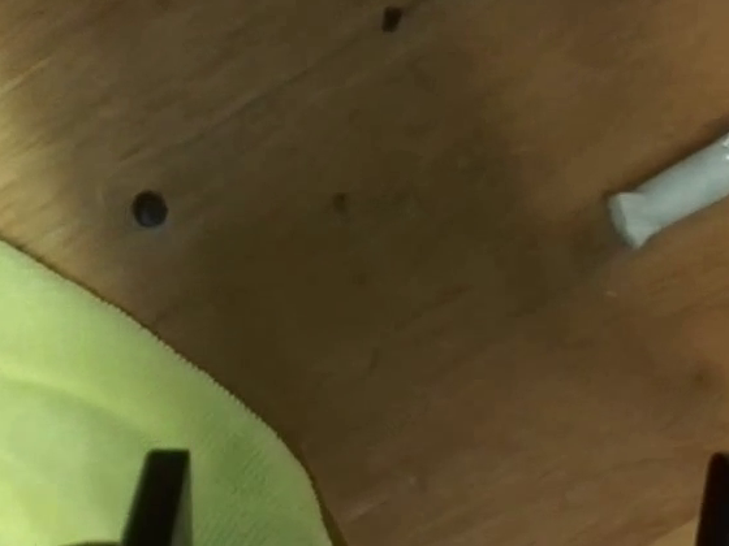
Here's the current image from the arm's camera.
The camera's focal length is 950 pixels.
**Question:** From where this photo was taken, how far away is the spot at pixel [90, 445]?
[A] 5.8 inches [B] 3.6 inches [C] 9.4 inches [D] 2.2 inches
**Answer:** [C]

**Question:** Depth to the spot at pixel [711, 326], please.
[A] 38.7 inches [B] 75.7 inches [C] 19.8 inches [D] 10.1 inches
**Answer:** [D]

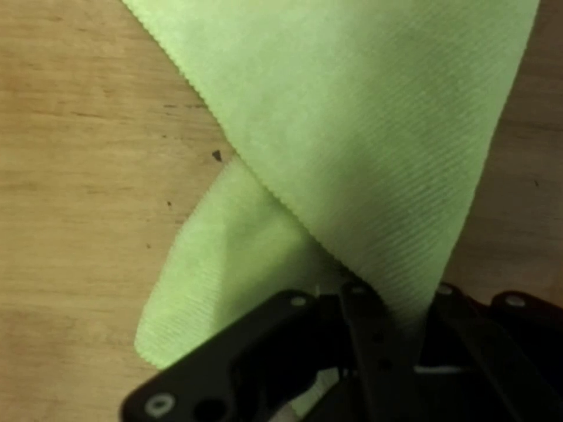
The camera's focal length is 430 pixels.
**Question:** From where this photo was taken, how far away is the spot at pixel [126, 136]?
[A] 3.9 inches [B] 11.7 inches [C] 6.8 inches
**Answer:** [C]

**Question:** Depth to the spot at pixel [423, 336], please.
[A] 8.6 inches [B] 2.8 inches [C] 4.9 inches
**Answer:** [C]

